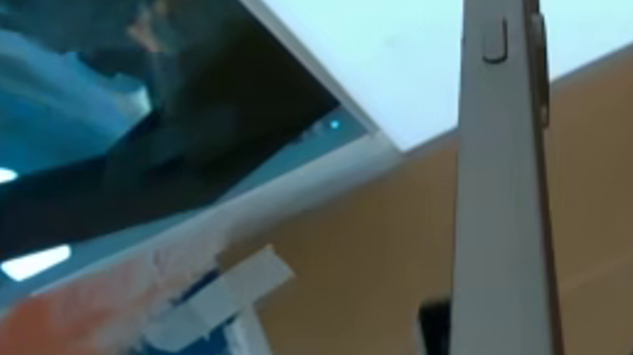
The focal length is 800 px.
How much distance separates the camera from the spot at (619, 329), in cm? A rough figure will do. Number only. 80
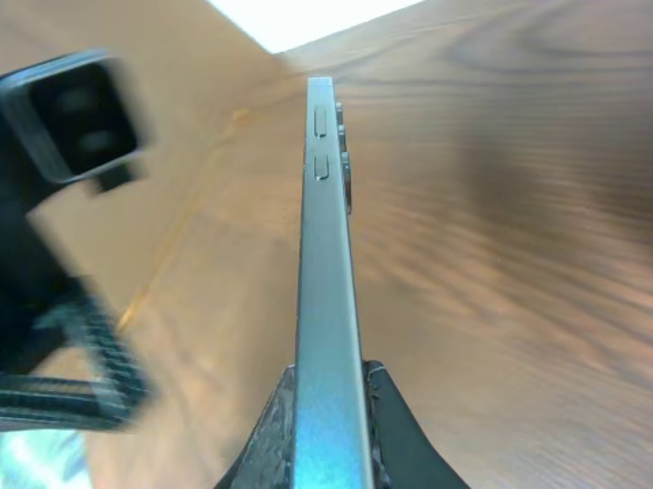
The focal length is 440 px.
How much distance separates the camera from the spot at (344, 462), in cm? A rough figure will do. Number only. 6
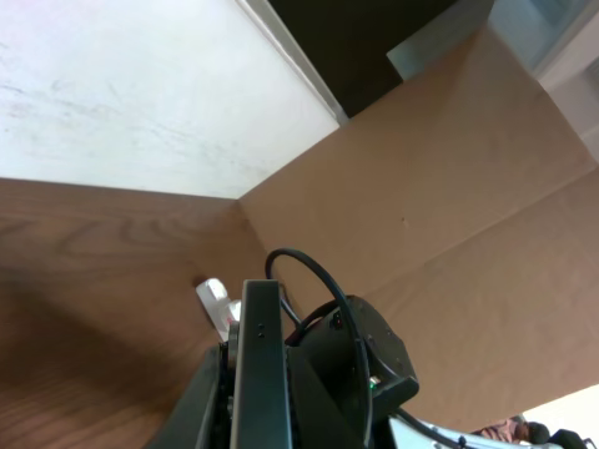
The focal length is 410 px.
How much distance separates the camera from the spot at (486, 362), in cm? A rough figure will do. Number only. 99
